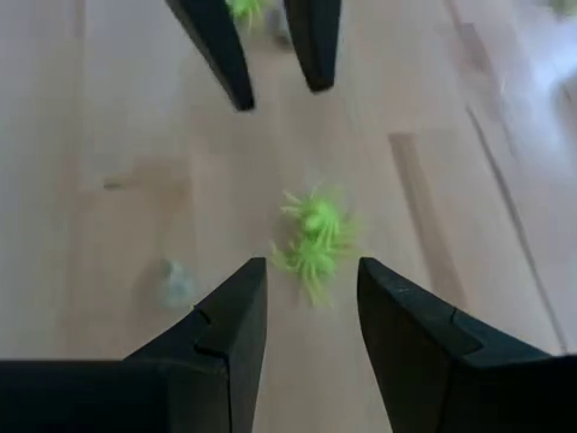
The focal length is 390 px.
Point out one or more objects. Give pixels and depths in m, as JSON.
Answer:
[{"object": "lime-green trinket", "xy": [314, 241], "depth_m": 0.148}]

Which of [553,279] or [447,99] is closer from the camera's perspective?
[553,279]

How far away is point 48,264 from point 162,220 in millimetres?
43

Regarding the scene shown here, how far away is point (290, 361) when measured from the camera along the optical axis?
0.135 metres

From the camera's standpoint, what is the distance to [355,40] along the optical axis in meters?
0.194

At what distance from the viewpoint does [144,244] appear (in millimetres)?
145

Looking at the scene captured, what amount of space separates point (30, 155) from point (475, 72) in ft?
0.676

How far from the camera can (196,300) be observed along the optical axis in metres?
0.139

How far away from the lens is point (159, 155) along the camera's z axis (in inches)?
6.27

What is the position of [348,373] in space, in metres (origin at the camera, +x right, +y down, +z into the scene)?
(0.021, 0.054, 0.136)

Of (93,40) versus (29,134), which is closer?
(29,134)

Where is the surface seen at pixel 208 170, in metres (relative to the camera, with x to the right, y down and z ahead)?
(-0.033, -0.019, 0.159)

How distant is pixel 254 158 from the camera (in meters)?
0.163

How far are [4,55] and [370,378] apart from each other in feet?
0.668

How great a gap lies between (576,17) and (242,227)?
223 mm

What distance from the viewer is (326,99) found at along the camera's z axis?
0.586 feet

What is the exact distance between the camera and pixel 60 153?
0.155 m

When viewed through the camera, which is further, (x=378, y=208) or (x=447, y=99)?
(x=447, y=99)
